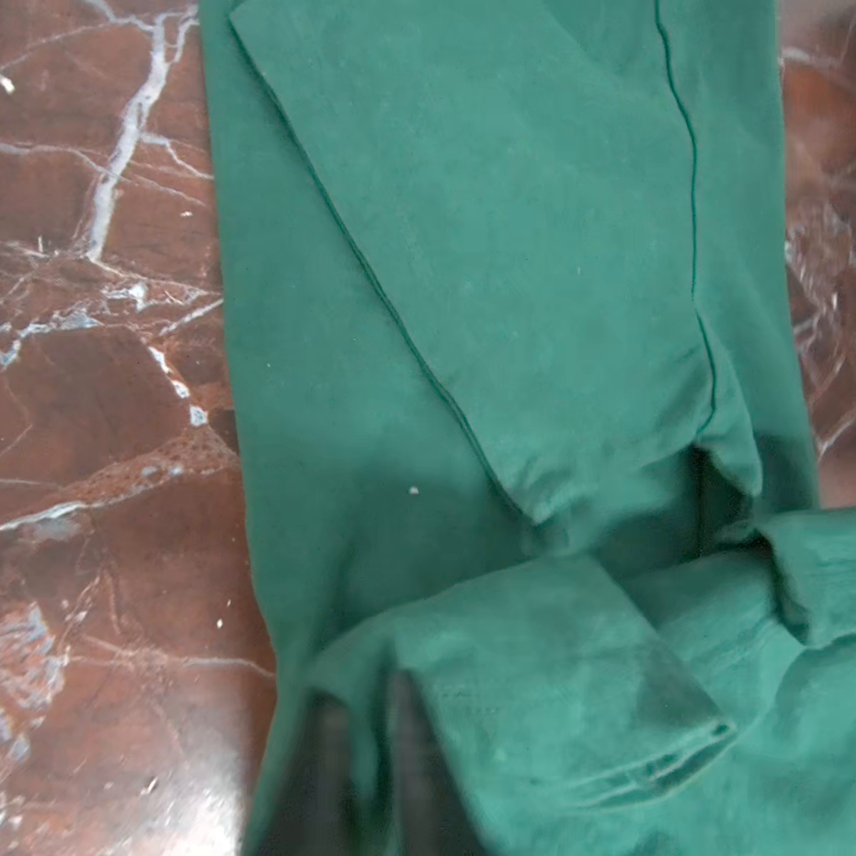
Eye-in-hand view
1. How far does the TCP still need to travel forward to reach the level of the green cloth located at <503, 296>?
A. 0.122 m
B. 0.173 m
A. 0.122 m
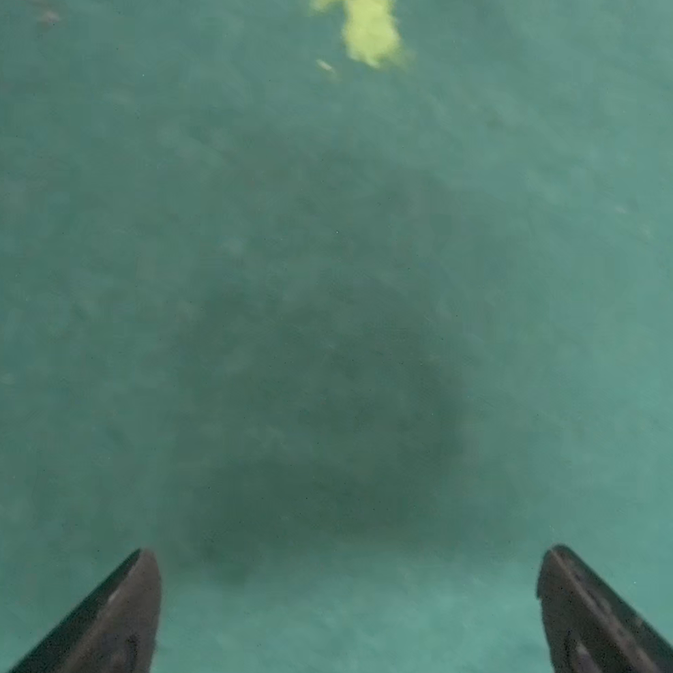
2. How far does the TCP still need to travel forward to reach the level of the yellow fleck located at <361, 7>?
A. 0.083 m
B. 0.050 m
A. 0.083 m
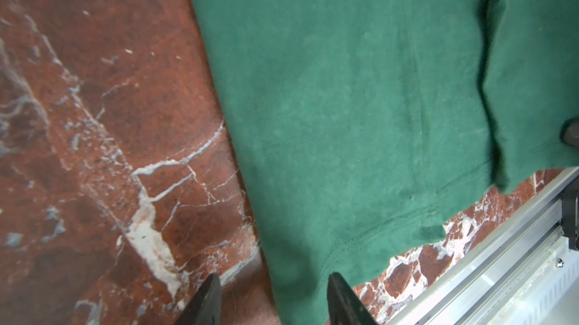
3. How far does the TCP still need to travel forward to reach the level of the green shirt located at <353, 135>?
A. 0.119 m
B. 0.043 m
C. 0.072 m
B. 0.043 m
